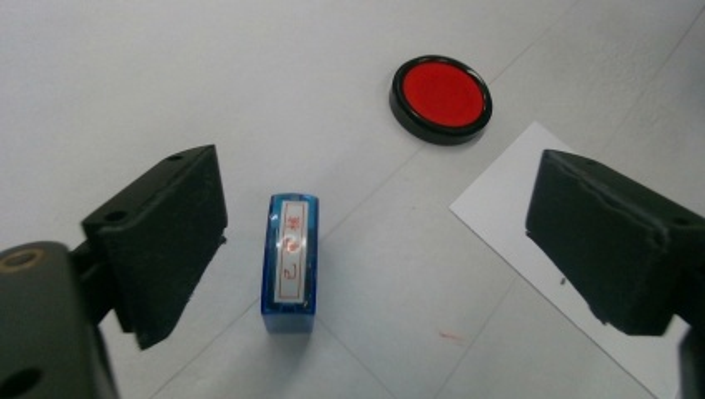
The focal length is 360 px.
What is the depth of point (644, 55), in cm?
31.0
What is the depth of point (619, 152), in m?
0.255
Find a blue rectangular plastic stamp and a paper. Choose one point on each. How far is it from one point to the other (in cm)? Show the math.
Blue rectangular plastic stamp: at (290, 271), depth ≈ 12.9 cm
Paper: at (491, 206), depth ≈ 21.7 cm
Difference in the image plane ≈ 10.9 cm
Depth difference = 21.7 - 12.9 = 8.8 cm
Distance = sqrt(difference in the image plane^2 + depth difference^2) = sqrt(10.9^2 + 8.8^2) = 14.0 cm
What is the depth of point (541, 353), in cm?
18.2
